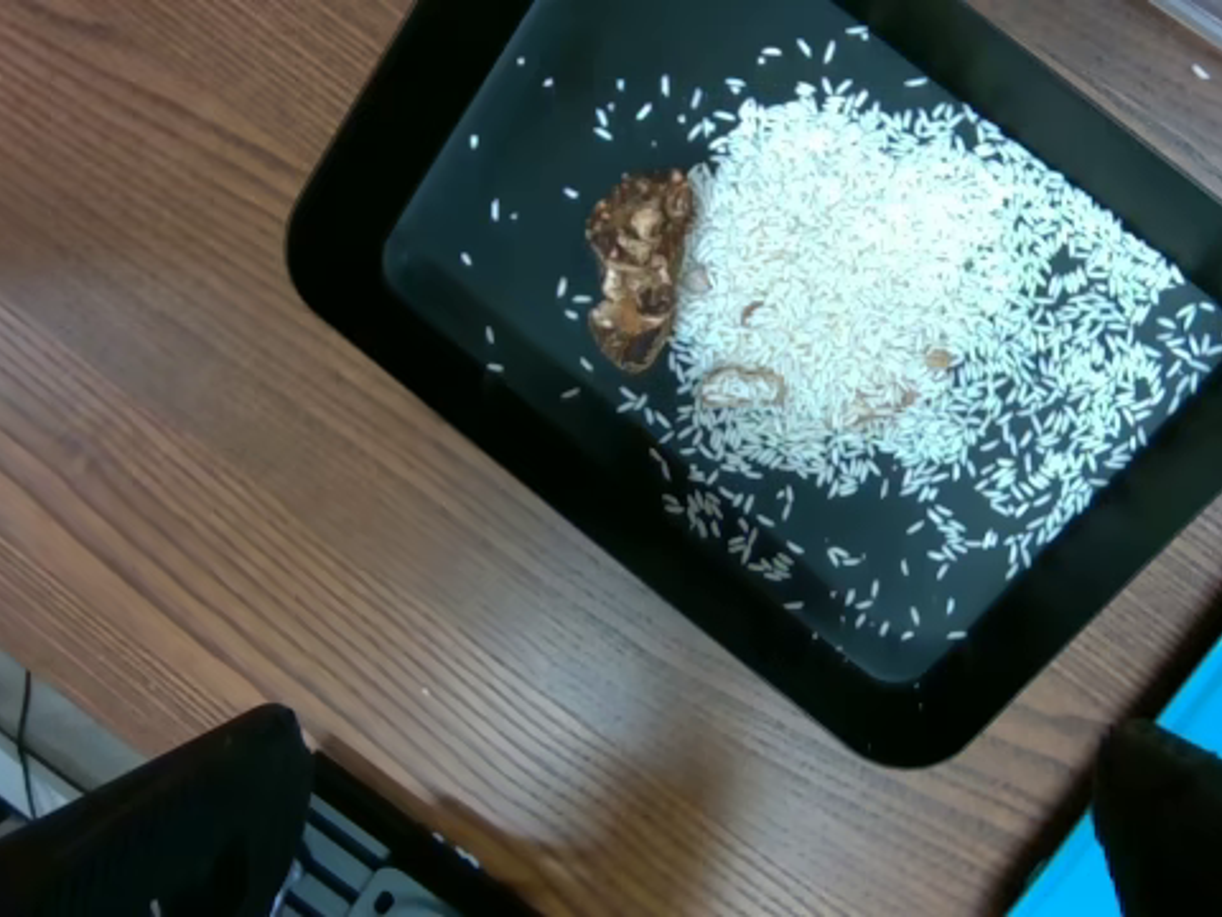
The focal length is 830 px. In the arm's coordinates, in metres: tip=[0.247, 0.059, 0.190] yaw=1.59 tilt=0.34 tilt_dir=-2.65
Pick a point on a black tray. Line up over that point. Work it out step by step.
Black tray: pixel (897, 696)
Spot straight below the gripper: (794, 477)
Gap right in the picture ≈ 0.038 m
Gap up in the picture ≈ -0.077 m
Picture right, in the arm's axes = (cos(yaw), sin(yaw)) = (cos(1.59), sin(1.59)) = (-0.019, 1.000)
Picture up, in the arm's axes = (-sin(yaw), cos(yaw)) = (-1.000, -0.019)
Move = gap right × picture right + gap up × picture up = 0.038 × (-0.019, 1.000) + (-0.077) × (-1.000, -0.019) = (0.076, 0.039) m
Target = tip + move = (0.247, 0.059) + (0.076, 0.039) = (0.323, 0.098) m
Length of the move = √(0.076² + 0.039²) = 0.085 m
Lined up already (within 0.02 m)? 0.085 ≥ 0.02, so no
